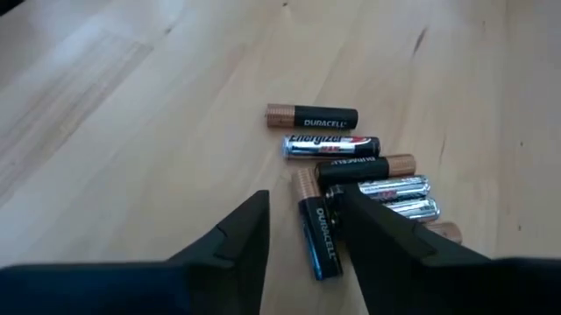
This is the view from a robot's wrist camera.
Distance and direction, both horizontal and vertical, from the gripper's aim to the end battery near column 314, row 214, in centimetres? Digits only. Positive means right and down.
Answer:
(0.3, 0.3)
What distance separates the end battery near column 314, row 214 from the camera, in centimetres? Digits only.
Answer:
10.9
